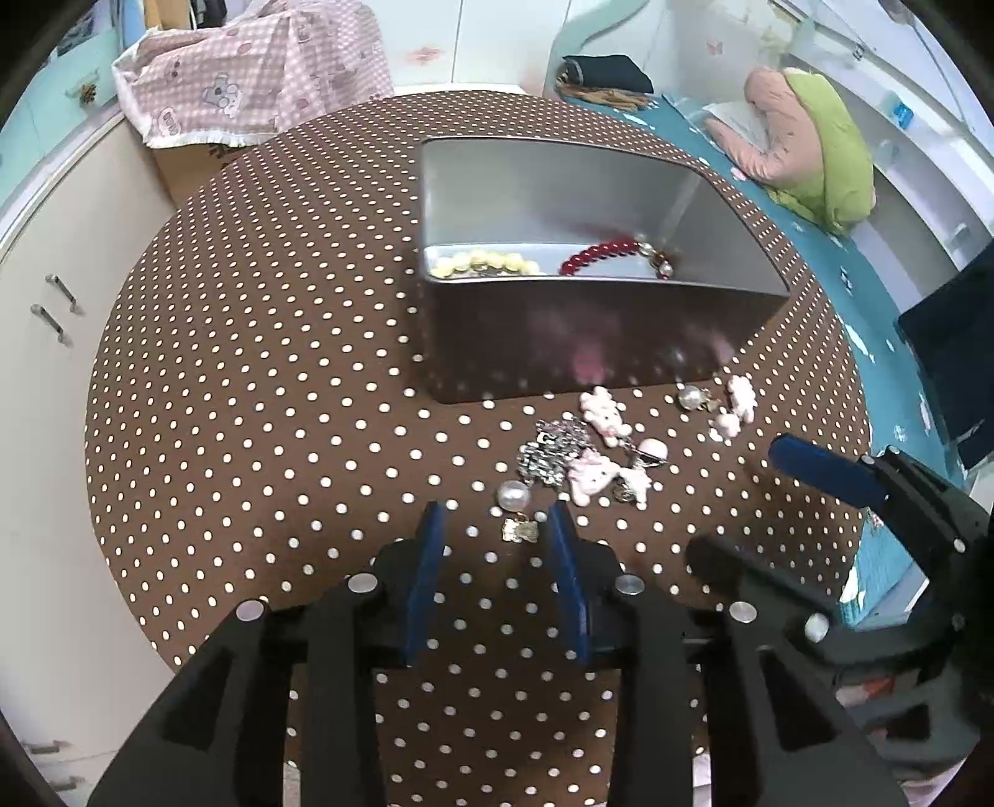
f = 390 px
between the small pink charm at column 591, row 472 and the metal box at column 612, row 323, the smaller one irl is the small pink charm.
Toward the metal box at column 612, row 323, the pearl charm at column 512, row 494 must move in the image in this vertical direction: up.
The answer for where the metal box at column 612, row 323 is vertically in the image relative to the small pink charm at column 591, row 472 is up.
